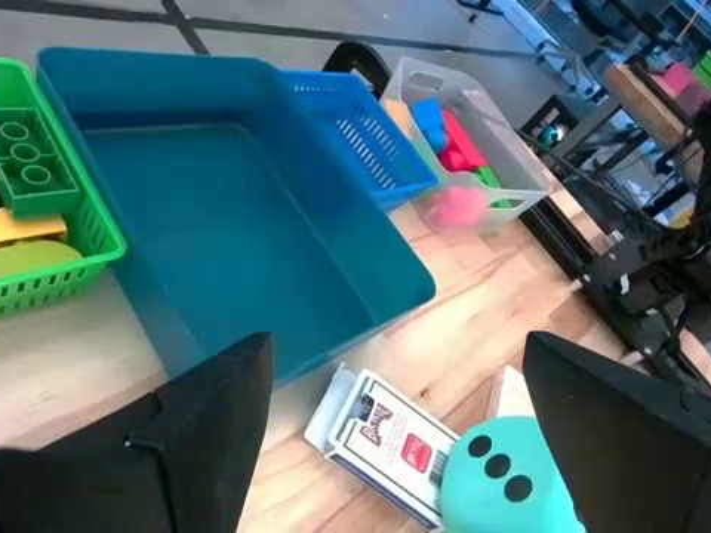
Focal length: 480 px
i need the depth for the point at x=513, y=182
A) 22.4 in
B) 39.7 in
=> A)
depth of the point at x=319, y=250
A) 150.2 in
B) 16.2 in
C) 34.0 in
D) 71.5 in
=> B)
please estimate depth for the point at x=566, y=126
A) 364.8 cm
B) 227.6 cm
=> B)
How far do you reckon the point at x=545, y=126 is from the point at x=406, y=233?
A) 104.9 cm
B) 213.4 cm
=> B)
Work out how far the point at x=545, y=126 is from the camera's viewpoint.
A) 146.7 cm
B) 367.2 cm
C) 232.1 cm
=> C)
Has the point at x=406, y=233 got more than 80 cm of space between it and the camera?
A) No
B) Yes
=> A)
